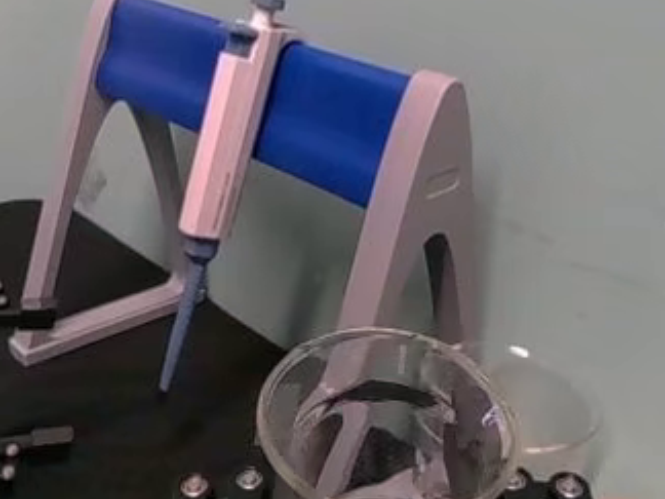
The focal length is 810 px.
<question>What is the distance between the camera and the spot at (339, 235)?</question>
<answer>58.3 cm</answer>
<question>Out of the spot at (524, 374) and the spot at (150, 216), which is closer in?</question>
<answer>the spot at (524, 374)</answer>
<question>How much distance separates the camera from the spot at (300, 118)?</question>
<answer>43.0 cm</answer>
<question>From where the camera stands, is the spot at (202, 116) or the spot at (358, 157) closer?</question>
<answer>the spot at (358, 157)</answer>
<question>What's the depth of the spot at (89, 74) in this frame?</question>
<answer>54.5 cm</answer>
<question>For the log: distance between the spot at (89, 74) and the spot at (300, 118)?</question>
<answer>19.5 cm</answer>
